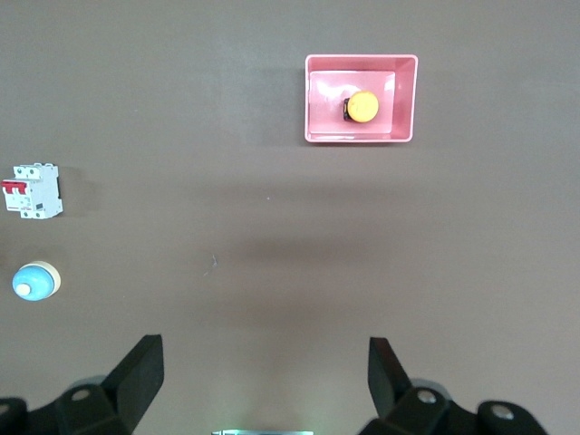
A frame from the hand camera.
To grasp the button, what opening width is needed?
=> My estimate is 1.6 inches.
